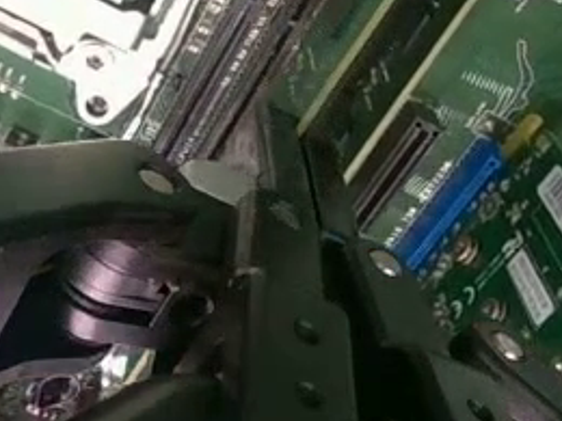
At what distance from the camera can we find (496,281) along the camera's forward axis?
182 millimetres

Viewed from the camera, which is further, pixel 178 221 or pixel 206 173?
pixel 206 173

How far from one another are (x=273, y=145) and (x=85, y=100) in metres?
0.06

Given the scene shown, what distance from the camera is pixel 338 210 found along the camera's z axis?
14.7 centimetres

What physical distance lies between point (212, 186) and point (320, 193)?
0.85 inches

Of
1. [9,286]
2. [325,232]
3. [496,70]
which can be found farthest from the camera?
[496,70]

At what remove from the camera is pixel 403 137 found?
7.93 inches

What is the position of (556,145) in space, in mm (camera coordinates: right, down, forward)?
(57, -14, 183)

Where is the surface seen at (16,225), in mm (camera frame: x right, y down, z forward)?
(-30, 2, 94)

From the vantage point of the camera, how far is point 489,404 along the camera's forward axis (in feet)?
0.33

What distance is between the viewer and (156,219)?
11.4 cm

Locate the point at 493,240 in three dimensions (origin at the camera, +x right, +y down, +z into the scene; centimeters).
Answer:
(4.6, 0.6, 18.8)

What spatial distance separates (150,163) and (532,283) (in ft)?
0.28

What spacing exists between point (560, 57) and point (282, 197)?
0.305 ft

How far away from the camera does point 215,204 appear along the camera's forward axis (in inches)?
5.08

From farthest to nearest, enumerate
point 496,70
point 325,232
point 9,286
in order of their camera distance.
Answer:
point 496,70 > point 325,232 > point 9,286

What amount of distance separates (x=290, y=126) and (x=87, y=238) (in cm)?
6.9

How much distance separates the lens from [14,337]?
0.10 metres

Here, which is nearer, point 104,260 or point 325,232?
point 104,260

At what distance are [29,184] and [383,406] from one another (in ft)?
0.17

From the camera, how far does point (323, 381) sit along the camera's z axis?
0.09 metres

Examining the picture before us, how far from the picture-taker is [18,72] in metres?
0.20

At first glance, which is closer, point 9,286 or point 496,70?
point 9,286
